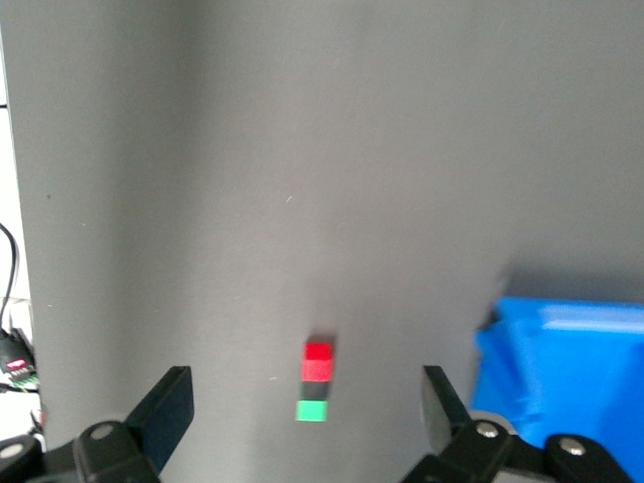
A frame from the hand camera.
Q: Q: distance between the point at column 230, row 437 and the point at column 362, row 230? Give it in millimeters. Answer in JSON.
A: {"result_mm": 368}
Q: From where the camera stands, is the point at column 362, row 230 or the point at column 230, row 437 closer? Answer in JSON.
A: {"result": "point at column 362, row 230"}
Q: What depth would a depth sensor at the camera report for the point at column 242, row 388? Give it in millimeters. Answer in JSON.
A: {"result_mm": 545}
